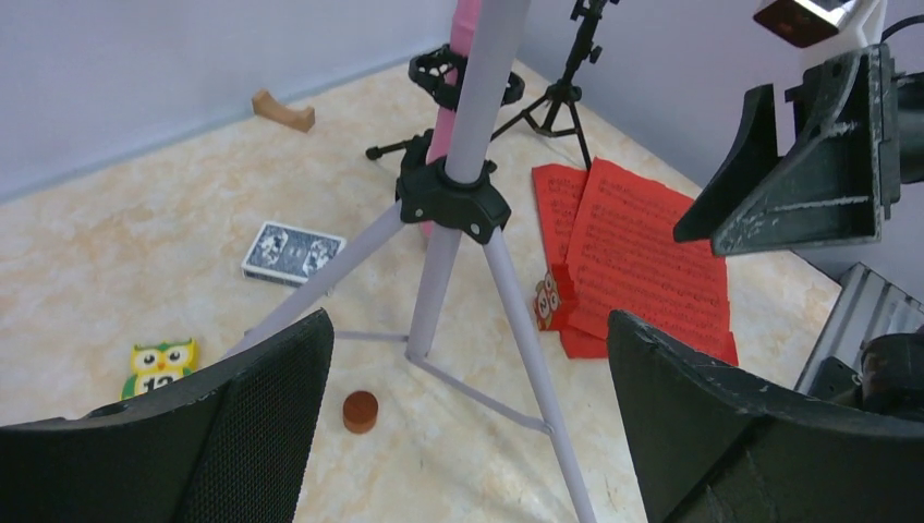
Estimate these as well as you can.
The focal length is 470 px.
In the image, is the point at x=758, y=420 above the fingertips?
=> no
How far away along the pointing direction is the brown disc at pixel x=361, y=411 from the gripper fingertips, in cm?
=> approximately 7.6 centimetres
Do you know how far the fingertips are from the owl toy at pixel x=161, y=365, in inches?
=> approximately 14.2 inches
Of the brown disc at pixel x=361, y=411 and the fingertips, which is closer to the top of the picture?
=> the fingertips
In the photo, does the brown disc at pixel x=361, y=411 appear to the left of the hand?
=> yes
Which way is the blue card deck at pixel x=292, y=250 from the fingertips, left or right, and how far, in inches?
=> 7.2 inches left
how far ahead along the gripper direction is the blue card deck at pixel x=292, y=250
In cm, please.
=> approximately 24.0 centimetres
